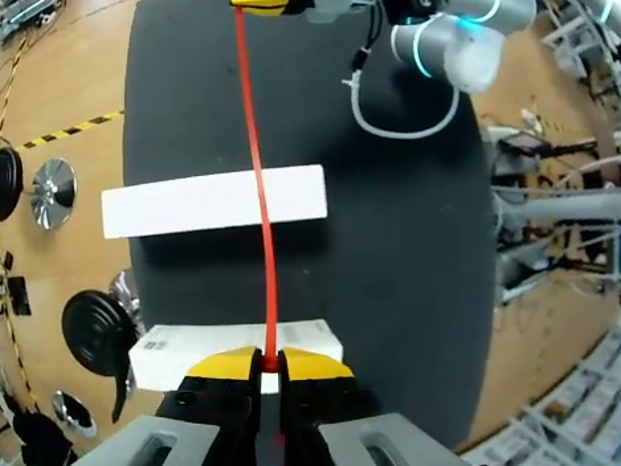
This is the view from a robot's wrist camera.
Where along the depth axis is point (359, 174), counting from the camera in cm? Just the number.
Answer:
44.7
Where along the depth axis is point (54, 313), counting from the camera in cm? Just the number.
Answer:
100.4
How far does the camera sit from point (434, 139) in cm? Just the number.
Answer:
47.3
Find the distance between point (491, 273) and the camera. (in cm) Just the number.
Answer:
50.5
